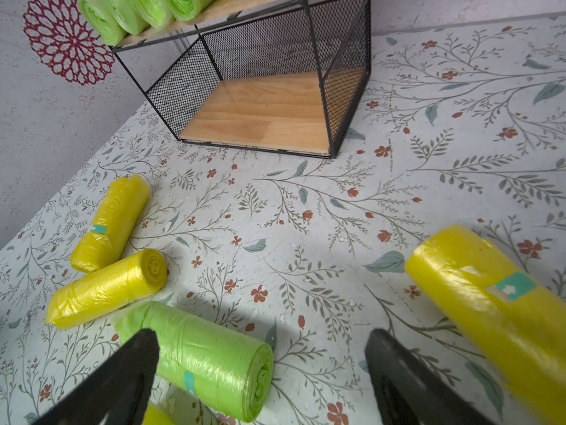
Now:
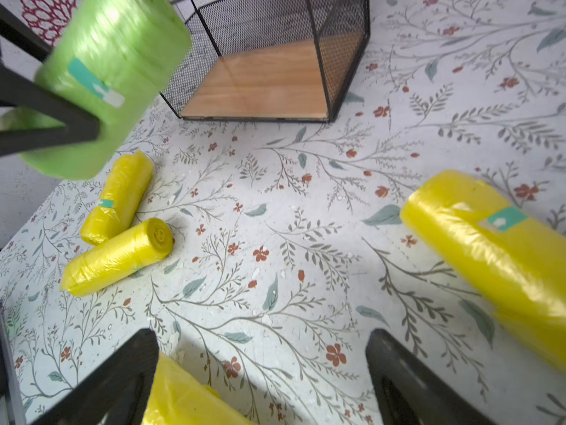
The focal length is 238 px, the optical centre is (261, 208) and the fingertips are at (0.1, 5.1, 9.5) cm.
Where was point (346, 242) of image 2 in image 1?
[347, 288]
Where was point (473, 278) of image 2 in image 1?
[483, 345]
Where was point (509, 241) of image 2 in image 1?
[520, 312]
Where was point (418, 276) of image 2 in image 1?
[423, 332]
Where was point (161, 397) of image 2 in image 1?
out of view
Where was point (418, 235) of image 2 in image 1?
[423, 289]
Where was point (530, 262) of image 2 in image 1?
[543, 339]
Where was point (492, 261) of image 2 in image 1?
[504, 332]
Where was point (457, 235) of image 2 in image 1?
[465, 298]
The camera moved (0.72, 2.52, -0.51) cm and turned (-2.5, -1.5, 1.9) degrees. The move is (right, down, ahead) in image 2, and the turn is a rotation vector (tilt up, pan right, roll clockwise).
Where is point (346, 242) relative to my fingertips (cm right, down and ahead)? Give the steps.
Match in image 1: (347, 288)
Lens distortion: small, but non-square pixels can throw off triangulation
Depth ~ 21.6 cm
Right of the camera ~ 7.7 cm
Down from the camera ~ 2.9 cm
From the fingertips = (right, down, depth) - fingertips = (7.7, 2.9, 21.6) - (0.1, 5.1, 9.5) = (7.6, -2.2, 12.1) cm
Is that point where the fingertips would close? no
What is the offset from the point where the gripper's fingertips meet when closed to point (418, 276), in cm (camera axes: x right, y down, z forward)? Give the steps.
Match in image 1: (423, 332)
Lens distortion: small, but non-square pixels can throw off triangulation
Depth ~ 18.1 cm
Right of the camera ~ 12.0 cm
Down from the camera ~ 4.9 cm
From the fingertips = (right, down, depth) - fingertips = (12.0, 4.9, 18.1) - (0.1, 5.1, 9.5) = (11.9, -0.2, 8.6) cm
Is that point where the fingertips would close? no
